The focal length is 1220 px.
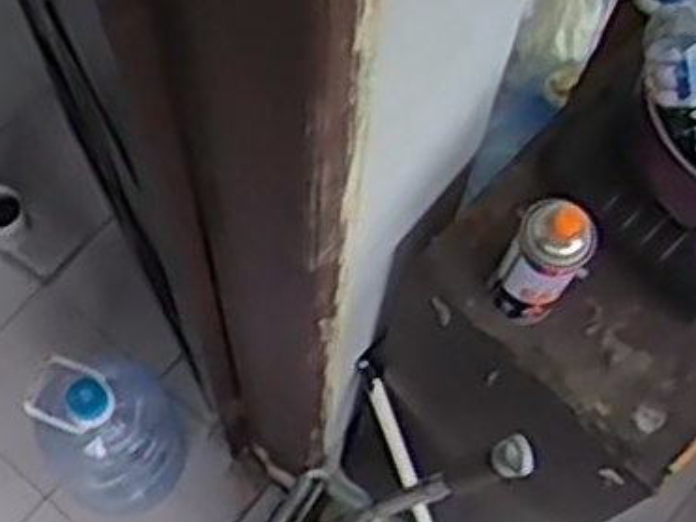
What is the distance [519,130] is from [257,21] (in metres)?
1.479

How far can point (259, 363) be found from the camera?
59.60 inches

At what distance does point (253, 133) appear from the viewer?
870 millimetres

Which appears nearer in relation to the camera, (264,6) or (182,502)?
(264,6)

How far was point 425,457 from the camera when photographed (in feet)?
5.375

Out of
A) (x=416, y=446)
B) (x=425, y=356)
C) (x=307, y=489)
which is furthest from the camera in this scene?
(x=307, y=489)

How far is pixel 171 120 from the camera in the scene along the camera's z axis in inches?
36.84

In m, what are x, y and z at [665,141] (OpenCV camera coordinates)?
(0.291, -0.110, 1.131)

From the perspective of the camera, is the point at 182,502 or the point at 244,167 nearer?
the point at 244,167

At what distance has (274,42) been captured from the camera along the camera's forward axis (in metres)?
0.719

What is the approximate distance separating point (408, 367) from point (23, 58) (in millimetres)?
1074

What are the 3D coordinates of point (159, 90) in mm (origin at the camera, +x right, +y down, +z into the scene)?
(-138, -125, 901)

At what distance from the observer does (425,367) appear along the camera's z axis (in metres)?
1.457

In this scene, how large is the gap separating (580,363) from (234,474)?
1082 mm

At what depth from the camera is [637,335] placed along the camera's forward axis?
4.373 feet

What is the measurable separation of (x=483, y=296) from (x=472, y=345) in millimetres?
63

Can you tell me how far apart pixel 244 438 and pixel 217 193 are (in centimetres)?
110.7

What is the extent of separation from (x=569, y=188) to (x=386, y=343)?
367mm

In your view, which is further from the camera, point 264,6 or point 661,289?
point 661,289

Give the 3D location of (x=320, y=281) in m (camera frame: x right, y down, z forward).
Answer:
(-0.024, 0.019, 1.101)

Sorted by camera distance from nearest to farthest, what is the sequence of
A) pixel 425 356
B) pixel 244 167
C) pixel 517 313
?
pixel 244 167
pixel 517 313
pixel 425 356

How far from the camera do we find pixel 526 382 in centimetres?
125.9

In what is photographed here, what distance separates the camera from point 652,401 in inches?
49.56
